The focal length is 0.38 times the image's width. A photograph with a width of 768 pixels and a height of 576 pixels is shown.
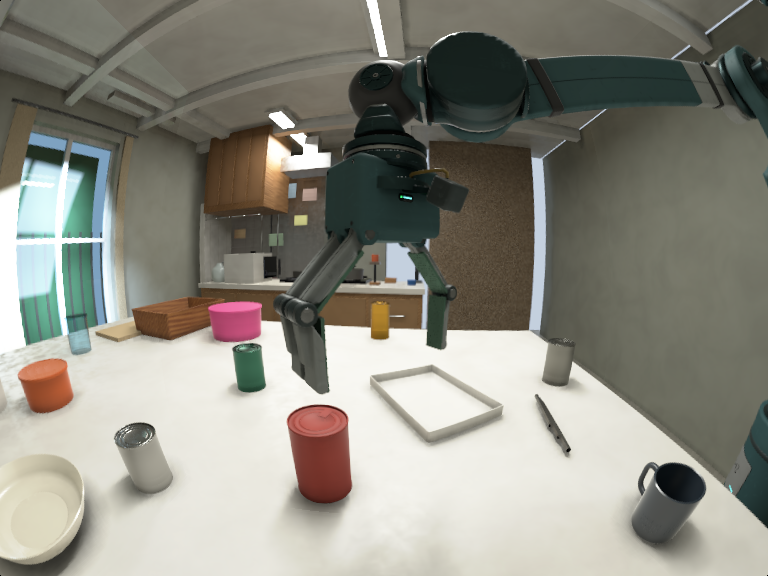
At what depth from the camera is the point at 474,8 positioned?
1223 mm

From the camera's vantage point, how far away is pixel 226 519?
284mm

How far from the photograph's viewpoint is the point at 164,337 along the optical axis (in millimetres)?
1059

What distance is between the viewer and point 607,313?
98.01 inches

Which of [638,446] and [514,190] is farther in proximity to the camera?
[514,190]

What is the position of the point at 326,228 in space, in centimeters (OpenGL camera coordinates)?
(-5.7, 5.9, -27.9)

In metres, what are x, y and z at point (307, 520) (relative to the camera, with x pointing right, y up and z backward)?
(-0.112, -0.340, -0.316)

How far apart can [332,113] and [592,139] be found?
3173 millimetres

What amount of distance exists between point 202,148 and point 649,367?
591.4 cm

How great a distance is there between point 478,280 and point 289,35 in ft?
12.246

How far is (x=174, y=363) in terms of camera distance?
828mm

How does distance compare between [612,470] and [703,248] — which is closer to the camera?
[612,470]

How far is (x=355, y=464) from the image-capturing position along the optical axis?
461mm

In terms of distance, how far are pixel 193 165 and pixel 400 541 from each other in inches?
184.00

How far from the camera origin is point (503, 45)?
7.60 inches

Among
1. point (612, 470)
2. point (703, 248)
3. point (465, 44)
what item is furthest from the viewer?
point (703, 248)

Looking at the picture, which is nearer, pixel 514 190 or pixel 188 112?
pixel 188 112

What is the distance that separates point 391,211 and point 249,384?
0.676 metres

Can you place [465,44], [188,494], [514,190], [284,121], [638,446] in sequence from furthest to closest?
[514,190] → [284,121] → [638,446] → [188,494] → [465,44]

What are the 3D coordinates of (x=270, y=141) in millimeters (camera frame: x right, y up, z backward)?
(-1438, 1856, -3144)

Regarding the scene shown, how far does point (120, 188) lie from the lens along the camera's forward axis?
2.112 metres

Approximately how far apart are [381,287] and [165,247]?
2.890 m

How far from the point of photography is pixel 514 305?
4.001 metres
